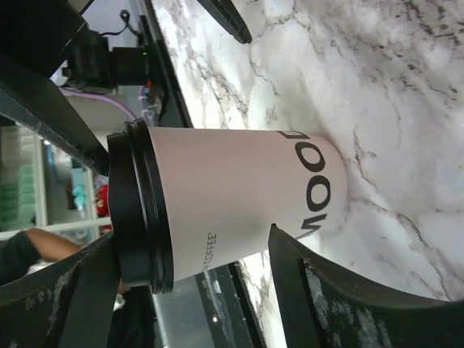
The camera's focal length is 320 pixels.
Width of the black lid near <136, 194> please. (in inches) Digits only.
0.9
Roughly how long would you say the black lid near <136, 194> is? (in inches) Digits only.
2.9
How far is the cup near <197, 196> from where the picture was taken? (in inches) Digits only.
5.3
How far does the camera sit from the black lid near <136, 194>? (in inches) Digits only.
5.1
For the log: distance between the cup near <197, 196> and the black lid near <136, 194>? (in inches) Digits only.
1.0
